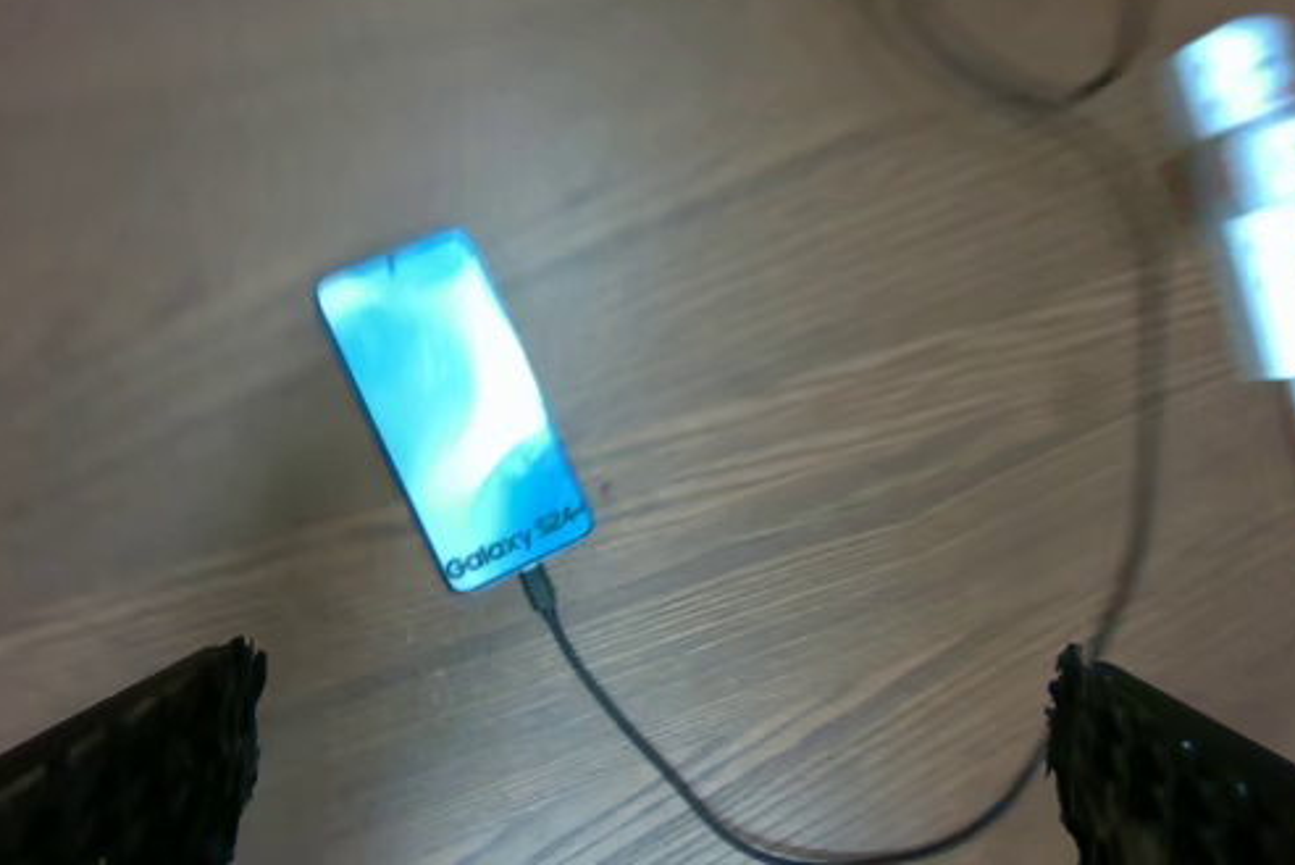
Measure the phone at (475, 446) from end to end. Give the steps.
True size ~ 15.7 cm
Endpoints: (386, 256), (530, 563)
Apparent size = sqrt((530 - 386)**2 + (563 - 256)**2) = 339 px
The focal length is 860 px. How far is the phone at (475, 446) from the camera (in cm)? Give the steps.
Distance = focal length * true size / apparent size = 860 * 15.7 / 339 = 39.8 cm
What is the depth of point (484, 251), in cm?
40.9
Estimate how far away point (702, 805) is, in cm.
43.4
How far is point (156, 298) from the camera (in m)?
0.374
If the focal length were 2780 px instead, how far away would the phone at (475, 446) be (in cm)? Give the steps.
Distance = focal length * true size / apparent size = 2780 * 15.7 / 339 = 128.7 cm
